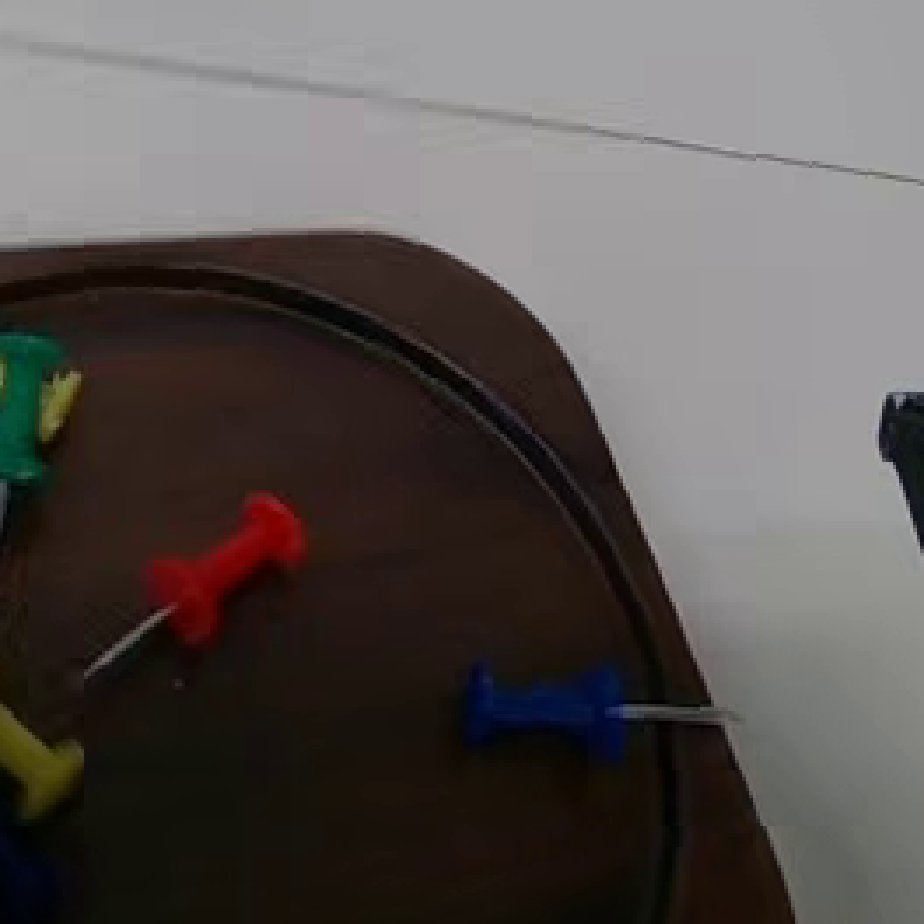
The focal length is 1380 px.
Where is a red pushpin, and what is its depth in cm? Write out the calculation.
Position in the image: (187, 586)
Endpoints: (108, 667), (288, 507)
Size in pixels = √((288 − 108)² + (667 − 507)²) = 241 px
Real size ≈ 2.3 cm
Distance from the camera = focal length × real size ÷ size in pixels = 1380 × 2.3 ÷ 241 = 13.2 cm
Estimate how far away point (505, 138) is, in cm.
18.5
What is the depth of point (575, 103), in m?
0.192
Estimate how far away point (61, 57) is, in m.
0.175
